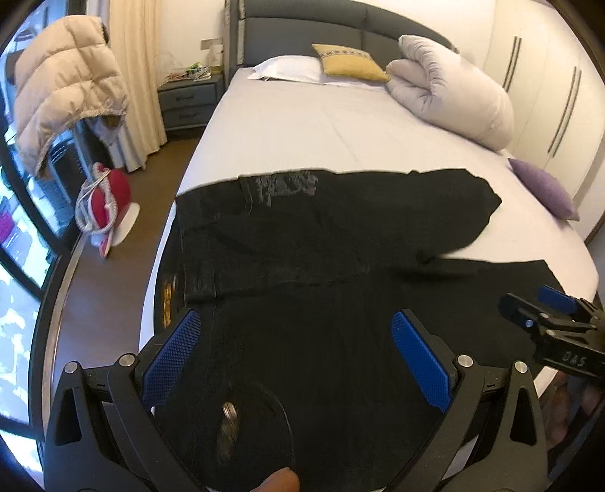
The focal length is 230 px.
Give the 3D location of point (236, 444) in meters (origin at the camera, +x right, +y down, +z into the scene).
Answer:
(-0.060, 0.198, 0.168)

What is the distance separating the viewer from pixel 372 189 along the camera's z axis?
1.506ft

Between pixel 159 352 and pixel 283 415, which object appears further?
pixel 283 415

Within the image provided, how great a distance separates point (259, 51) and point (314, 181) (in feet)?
5.67

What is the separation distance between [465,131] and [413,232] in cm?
107.7

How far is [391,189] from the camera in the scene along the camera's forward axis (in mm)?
471

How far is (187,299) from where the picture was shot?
26.7cm

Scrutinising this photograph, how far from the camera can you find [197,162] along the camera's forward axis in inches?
20.25

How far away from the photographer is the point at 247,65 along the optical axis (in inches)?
57.06

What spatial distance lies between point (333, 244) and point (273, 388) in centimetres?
22.0

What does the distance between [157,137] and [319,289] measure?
1909 millimetres

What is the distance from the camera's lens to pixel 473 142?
947 mm

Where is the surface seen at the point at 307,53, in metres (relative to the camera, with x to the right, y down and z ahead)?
(0.095, -1.559, 1.393)

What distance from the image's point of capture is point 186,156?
5.444 ft

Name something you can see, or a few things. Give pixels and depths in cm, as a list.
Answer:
- bed (303,125): 69.2 cm

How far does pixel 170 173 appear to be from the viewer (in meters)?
1.51

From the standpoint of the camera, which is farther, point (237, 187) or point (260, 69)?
point (260, 69)
